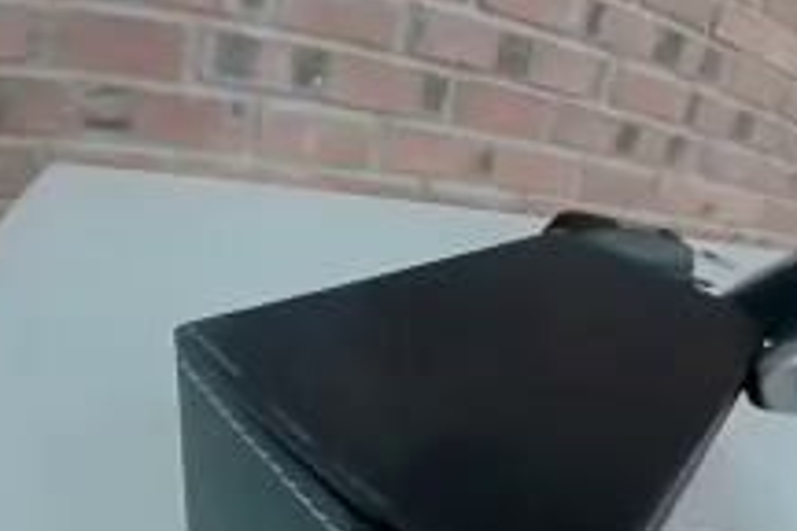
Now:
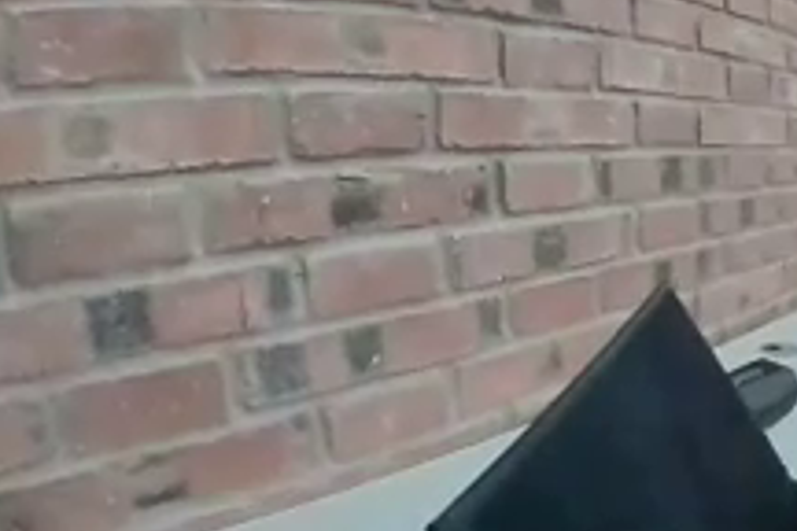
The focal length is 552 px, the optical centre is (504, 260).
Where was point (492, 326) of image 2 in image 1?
[434, 100]
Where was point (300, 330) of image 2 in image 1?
[262, 28]
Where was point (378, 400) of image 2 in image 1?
[309, 117]
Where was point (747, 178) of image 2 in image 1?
[755, 94]
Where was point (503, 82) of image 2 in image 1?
out of view
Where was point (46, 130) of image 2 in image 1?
out of view
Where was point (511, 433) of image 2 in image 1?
[420, 204]
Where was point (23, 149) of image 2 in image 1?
out of view
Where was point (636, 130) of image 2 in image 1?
out of view
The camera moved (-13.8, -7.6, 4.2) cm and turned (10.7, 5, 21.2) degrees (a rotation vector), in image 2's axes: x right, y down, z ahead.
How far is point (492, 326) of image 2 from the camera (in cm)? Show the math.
Match in image 1: (434, 100)
Lens distortion: small
Corrected for the turn = (434, 100) rotated by (-10.7, -5, -21.2) degrees = (354, 247)
Disparity in x = 354 - 492 = -138 px
Pixels from centre = 354 - 504 = -150 px
Depth = (focal length × move right - pixels from centre × move ahead) / disparity = (552 × (-13.8) - (-150) × 4.2) / (-138) = (-7617.6 - (-630)) / (-138) = -6987.6 / (-138) = 50.6 cm
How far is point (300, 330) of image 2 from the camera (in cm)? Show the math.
Match in image 1: (262, 28)
Lens distortion: too large to triangulate
Depth ≈ 39.2 cm
